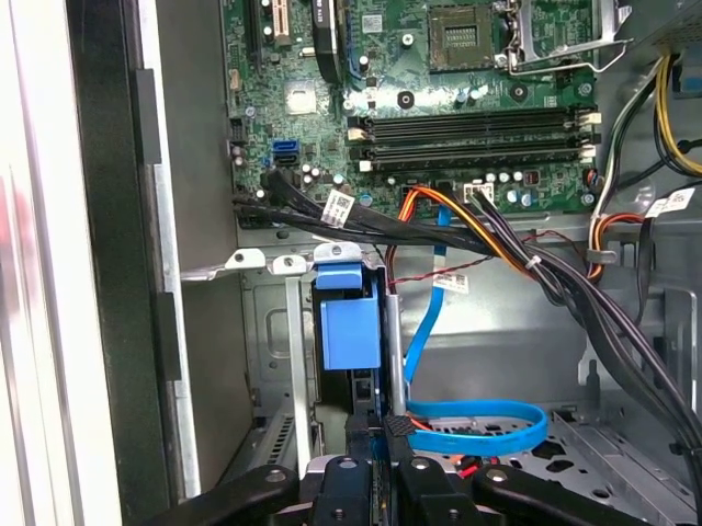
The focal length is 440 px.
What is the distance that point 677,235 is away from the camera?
0.219m

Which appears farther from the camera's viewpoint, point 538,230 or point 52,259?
point 52,259

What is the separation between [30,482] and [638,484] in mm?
425

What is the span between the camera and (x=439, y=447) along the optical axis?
0.514 feet

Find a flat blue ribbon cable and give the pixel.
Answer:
[483, 444]

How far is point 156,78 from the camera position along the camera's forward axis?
14.7 centimetres

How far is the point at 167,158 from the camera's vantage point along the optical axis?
15.0 cm

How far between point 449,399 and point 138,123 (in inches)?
10.80

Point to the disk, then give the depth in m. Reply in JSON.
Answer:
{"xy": [349, 320], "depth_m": 0.162}

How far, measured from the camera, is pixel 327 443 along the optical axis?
0.171 m

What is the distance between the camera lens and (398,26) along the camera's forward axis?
11.36 inches

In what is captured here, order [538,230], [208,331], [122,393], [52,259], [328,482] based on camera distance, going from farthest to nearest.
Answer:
[52,259] > [538,230] > [208,331] > [122,393] > [328,482]

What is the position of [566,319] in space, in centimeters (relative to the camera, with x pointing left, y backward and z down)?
(-15.9, -31.6, 3.8)

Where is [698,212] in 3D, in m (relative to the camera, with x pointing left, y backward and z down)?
(-0.169, -0.208, -0.027)

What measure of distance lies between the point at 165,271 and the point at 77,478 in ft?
0.962

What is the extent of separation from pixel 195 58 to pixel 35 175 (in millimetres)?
180

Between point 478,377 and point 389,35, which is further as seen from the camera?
point 478,377

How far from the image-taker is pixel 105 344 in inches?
5.83

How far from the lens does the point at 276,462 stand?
245 millimetres
